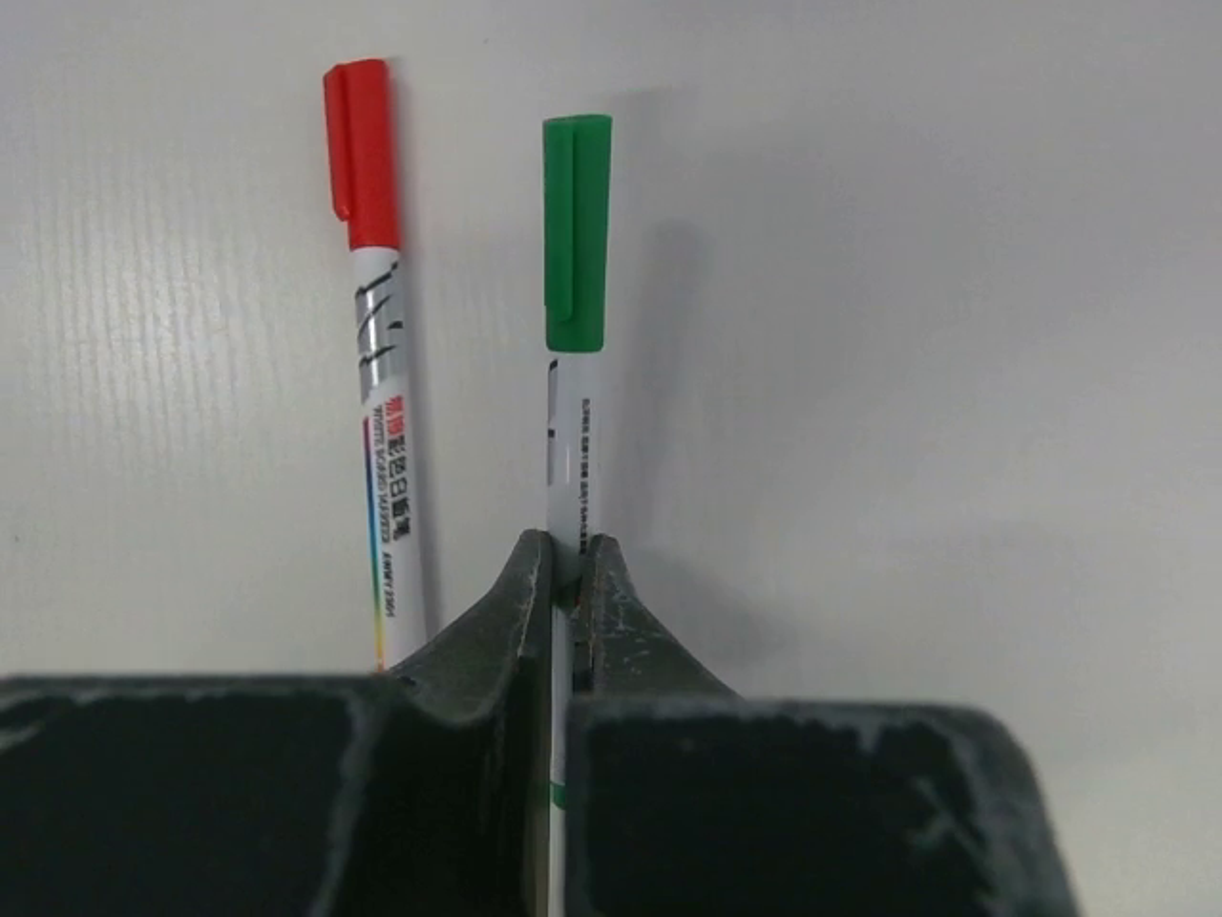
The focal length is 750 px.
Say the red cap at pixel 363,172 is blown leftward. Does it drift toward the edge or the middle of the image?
The edge.
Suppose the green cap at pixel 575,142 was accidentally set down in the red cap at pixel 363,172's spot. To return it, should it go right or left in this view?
Right.
